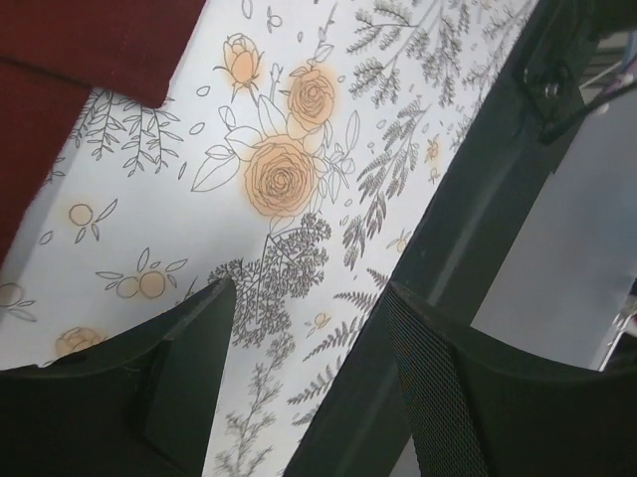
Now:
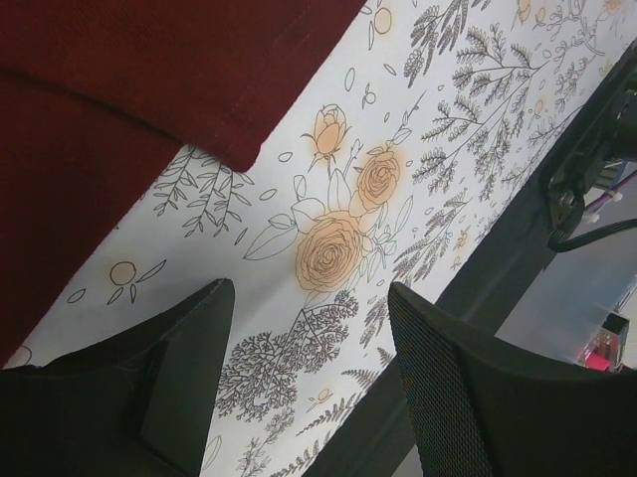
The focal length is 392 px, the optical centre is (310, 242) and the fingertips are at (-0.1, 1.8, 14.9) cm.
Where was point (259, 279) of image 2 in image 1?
[213, 209]
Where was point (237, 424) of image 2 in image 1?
[235, 350]
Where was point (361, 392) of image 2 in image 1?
[363, 315]
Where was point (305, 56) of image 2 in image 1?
out of view
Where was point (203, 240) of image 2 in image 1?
[147, 178]
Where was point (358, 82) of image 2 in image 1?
[257, 8]
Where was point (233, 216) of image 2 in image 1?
[169, 152]
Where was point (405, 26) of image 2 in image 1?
out of view
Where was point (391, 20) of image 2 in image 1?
out of view
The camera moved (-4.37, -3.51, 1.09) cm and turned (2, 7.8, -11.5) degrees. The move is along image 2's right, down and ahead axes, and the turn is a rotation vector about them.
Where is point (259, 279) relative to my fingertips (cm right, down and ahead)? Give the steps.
Match in image 1: (213, 209)
Lens distortion: small
Without the rotation = (213, 209) rotated by (-2, -7.8, 11.5) degrees = (162, 197)
Shift in x = 162 − 259 = -97 px
Pixels from centre = 162 − 310 = -148 px
Depth = (focal length × move right − pixels from centre × move ahead) ÷ shift = (392 × (-4.37) − (-148) × 1.09) ÷ (-97) = (-1713.04 − (-161.32)) ÷ (-97) = -1551.72 ÷ (-97) = 16.0 cm
Right of the camera = (x − centre x) × depth ÷ focal length = (259 − 310) × 16.0 ÷ 392 = -2.1 cm
Down from the camera = (y − centre y) × depth ÷ focal length = (279 − 242) × 16.0 ÷ 392 = 1.5 cm
Offset = (right, down, depth) − fingertips = (-2.1, 1.5, 16.0) − (-0.1, 1.8, 14.9) = (-2.0, -0.3, 1.1) cm
If I closed now, would that point be between the fingertips? maybe
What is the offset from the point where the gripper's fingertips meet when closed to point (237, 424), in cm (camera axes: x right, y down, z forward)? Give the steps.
Match in image 1: (235, 350)
Lens distortion: small
Without the rotation = (235, 350) rotated by (-2, -7.8, 11.5) degrees = (154, 346)
Shift in x = 154 − 237 = -83 px
Pixels from centre = 154 − 310 = -156 px
Depth = (focal length × move right − pixels from centre × move ahead) ÷ shift = (392 × (-4.37) − (-156) × 1.09) ÷ (-83) = (-1713.04 − (-170.04)) ÷ (-83) = -1543 ÷ (-83) = 18.6 cm
Right of the camera ≈ -3.5 cm
Down from the camera ≈ 8.8 cm
Offset = (right, down, depth) − fingertips = (-3.5, 8.8, 18.6) − (-0.1, 1.8, 14.9) = (-3.4, 7.0, 3.7) cm
If I closed now, would that point be between the fingertips? no
